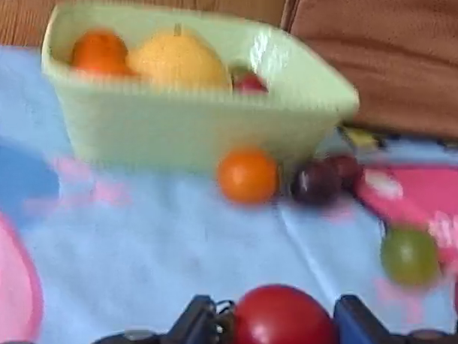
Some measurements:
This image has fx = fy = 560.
Input: To separate the orange fruit at 245,176 from the large yellow fruit at 170,57 by inserting the gripper between them, on which side of the orange fruit at 245,176 does it enter in the image, left or right?
[A] right [B] left
Output: B
Input: If a laser pointer held at the orange fruit at 245,176 put its dot on the large yellow fruit at 170,57, in which direction across the image was it shining, left or right?
[A] left [B] right
Output: A
Input: To tow the green tomato at 408,247 toward the nearer side edge of the picture, do you pull it right?
[A] yes [B] no
Output: A
